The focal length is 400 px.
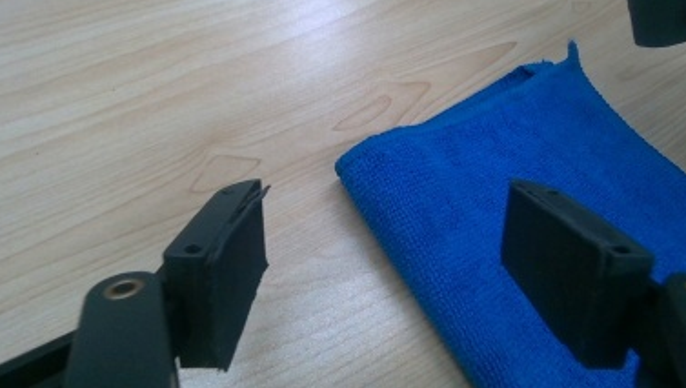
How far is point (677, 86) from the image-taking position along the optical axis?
0.232 m

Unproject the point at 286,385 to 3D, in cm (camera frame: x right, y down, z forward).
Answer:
(-1.8, 6.2, 12.9)

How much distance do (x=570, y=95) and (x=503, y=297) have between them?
0.120 metres

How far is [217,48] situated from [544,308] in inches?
7.44

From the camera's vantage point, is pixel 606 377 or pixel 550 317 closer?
pixel 550 317

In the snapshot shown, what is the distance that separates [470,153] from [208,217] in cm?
13.1

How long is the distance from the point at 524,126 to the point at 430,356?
119 mm

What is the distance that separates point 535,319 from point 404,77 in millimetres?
131

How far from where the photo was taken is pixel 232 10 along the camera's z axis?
8.64 inches

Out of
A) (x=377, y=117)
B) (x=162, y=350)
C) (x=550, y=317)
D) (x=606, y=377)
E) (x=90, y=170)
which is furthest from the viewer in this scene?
(x=377, y=117)

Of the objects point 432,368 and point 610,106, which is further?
point 610,106

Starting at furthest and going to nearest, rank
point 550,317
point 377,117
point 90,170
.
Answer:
point 377,117 > point 90,170 > point 550,317

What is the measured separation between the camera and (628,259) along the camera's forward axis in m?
0.066

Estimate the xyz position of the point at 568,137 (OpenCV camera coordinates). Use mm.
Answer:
(110, -28, 191)

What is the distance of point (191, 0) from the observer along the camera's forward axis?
0.721ft

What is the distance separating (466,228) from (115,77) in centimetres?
17.4

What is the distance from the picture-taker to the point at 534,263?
0.088m

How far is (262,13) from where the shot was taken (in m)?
0.221

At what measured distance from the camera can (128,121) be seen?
0.173 meters

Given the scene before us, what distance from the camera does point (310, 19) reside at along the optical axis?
22.3 centimetres

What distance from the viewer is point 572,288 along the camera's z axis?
7.5 cm

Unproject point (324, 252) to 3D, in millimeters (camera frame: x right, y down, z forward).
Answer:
(-7, 22, 153)

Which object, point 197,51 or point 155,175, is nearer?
point 155,175
